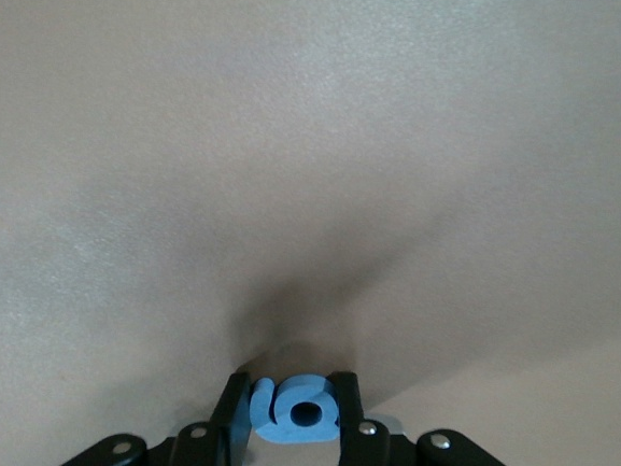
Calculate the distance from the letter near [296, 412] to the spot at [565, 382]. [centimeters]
10.4 cm.
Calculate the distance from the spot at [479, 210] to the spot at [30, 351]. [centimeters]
17.1 cm.
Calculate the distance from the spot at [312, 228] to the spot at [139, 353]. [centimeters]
8.0 cm.
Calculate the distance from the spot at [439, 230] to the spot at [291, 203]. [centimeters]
5.2 cm.
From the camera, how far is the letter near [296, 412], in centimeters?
14.9 cm.
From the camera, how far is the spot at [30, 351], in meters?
0.155 m.
